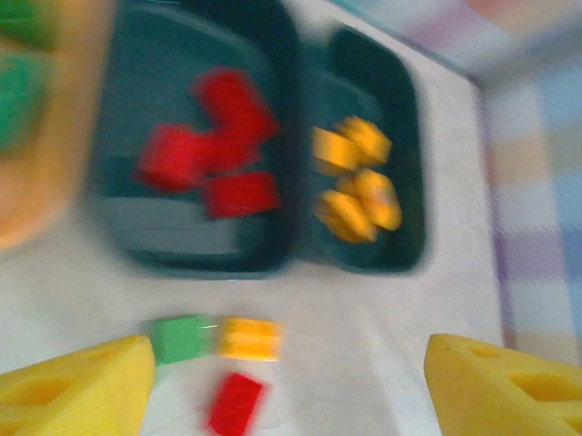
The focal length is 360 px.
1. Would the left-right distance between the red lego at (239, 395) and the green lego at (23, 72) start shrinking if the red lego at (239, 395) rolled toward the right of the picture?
no
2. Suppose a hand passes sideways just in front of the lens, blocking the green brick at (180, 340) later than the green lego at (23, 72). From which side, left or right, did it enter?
left
